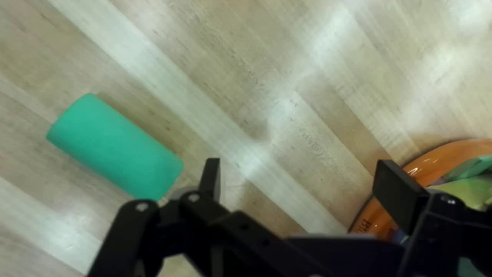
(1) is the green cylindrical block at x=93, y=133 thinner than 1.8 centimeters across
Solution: No.
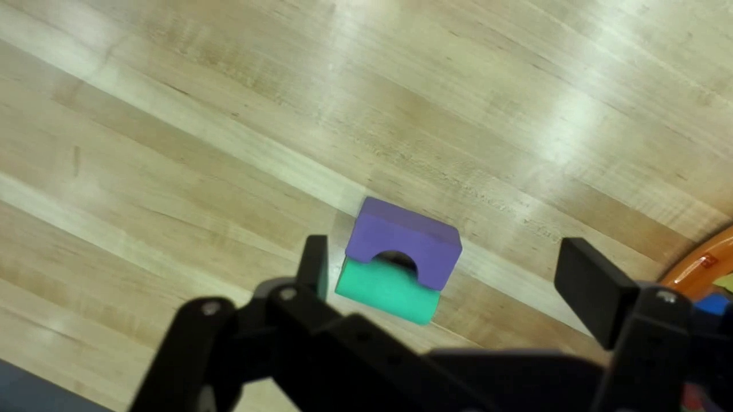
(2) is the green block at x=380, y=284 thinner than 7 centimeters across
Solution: Yes.
